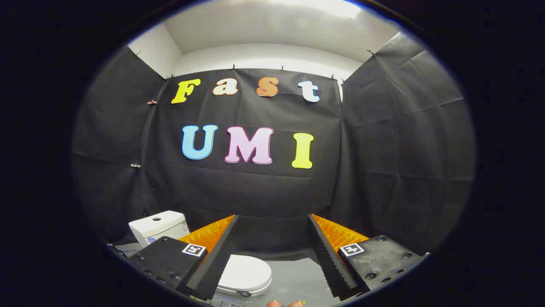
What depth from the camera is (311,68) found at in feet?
3.61

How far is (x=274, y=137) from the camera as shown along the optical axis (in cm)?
102.0

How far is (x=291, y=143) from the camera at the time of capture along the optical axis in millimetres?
1026

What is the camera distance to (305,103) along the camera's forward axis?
1056 millimetres

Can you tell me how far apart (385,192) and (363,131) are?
478 millimetres

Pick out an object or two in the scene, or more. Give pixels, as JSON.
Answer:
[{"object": "grey floor", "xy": [298, 277]}, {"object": "small white toilet", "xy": [245, 273]}]

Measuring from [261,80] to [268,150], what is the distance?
2.350ft

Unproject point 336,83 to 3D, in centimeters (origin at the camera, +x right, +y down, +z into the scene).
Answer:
(59.2, -81.5, 108.1)

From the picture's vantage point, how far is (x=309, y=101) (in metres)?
1.05

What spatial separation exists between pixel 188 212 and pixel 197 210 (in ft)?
0.37

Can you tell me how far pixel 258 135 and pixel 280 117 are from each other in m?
0.24

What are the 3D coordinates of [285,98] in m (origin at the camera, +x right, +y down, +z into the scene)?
(0.075, -0.541, 1.048)

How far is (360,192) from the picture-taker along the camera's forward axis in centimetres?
75.1

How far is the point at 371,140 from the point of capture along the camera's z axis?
703 mm

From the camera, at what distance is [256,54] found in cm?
107.8
